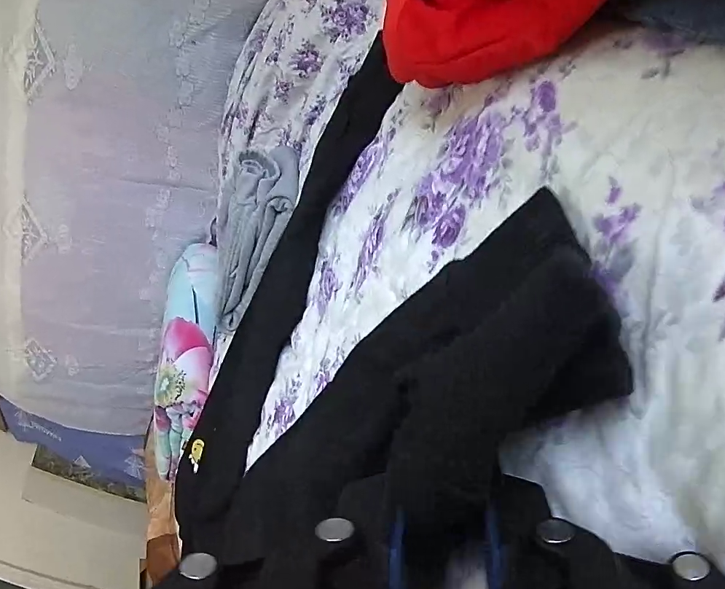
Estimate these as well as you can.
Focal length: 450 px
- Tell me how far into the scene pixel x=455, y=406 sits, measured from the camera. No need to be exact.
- Close to 0.10 m.
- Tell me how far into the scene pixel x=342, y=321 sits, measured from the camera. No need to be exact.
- Close to 0.26 m.
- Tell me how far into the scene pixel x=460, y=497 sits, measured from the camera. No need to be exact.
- Close to 0.09 m.
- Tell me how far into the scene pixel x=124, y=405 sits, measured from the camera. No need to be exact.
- Close to 1.37 m.
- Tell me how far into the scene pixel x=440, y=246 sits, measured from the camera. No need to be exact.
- Close to 0.17 m.
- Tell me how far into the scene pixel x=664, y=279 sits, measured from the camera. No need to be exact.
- Close to 0.08 m.
